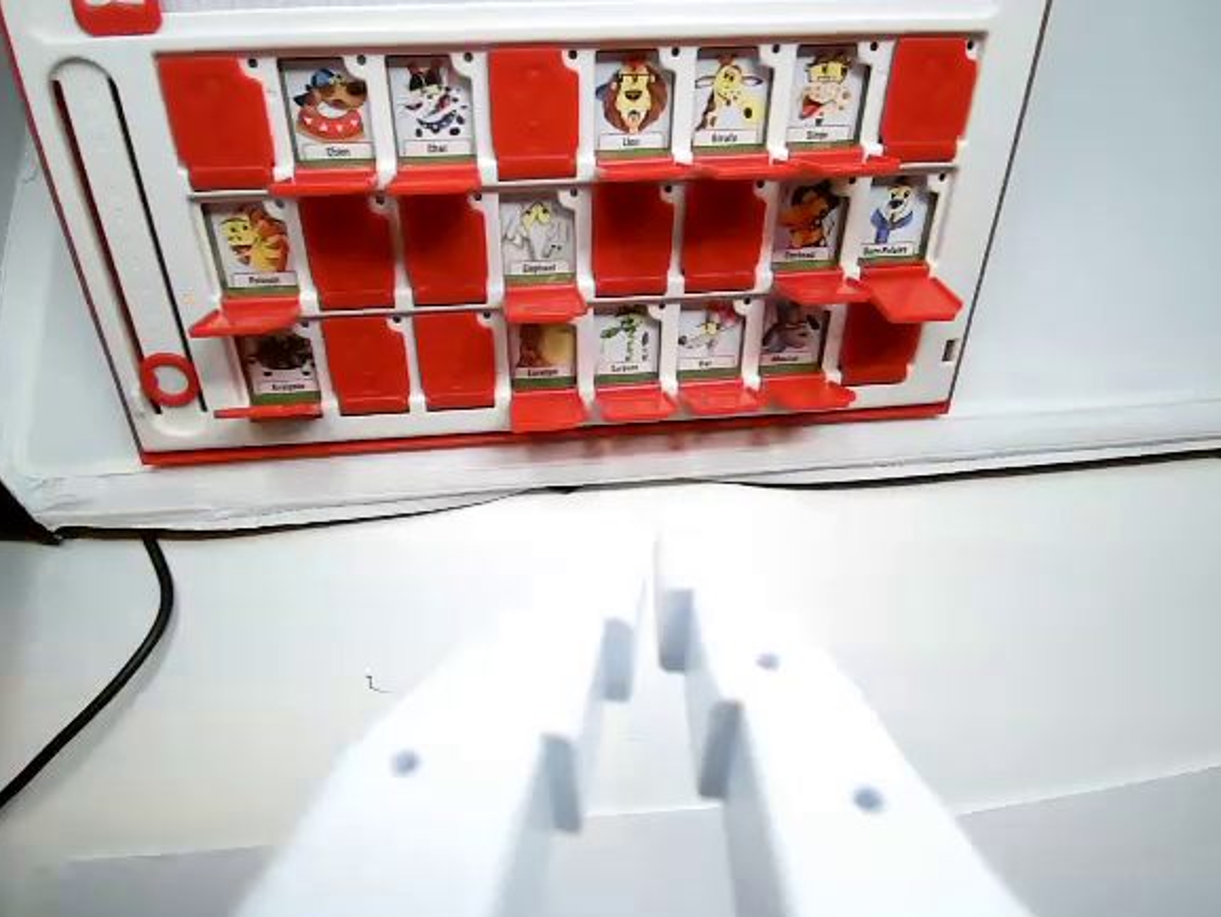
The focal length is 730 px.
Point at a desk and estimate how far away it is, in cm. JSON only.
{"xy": [313, 615], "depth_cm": 28.1}
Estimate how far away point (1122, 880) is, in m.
0.258
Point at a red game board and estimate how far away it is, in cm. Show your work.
Pixel: (524, 96)
Opposite edges: (68, 231), (989, 231)
Apparent span = 989 - 68 = 921 px
True span ≈ 31.4 cm
Depth = focal length × true span / apparent span = 730 × 31.4 / 921 = 24.9 cm
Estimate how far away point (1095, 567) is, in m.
0.303
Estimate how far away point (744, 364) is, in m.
0.285
